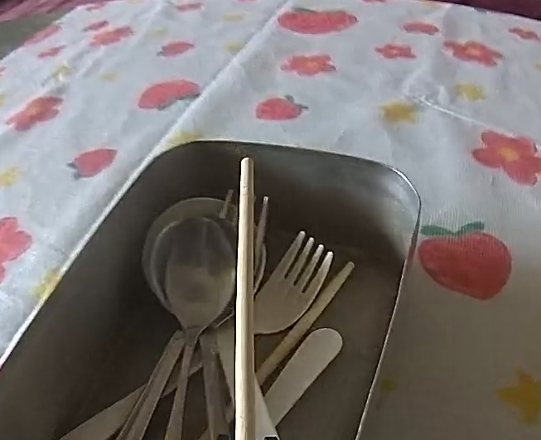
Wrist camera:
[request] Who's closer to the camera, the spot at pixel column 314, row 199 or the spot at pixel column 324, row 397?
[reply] The spot at pixel column 324, row 397.
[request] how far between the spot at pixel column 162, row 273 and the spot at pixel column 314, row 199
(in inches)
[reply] 3.0 in.
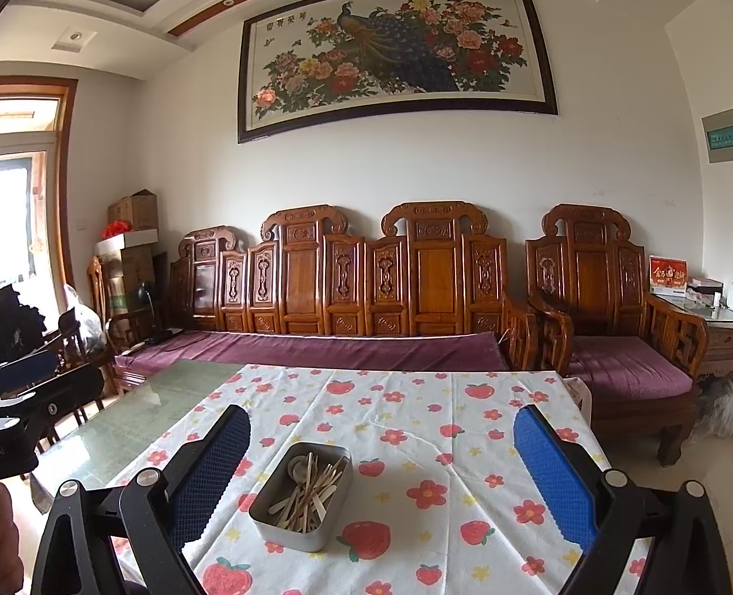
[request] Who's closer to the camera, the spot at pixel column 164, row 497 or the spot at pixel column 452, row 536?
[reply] The spot at pixel column 164, row 497.
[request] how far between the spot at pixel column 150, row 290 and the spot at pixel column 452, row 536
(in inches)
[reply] 82.5 in.
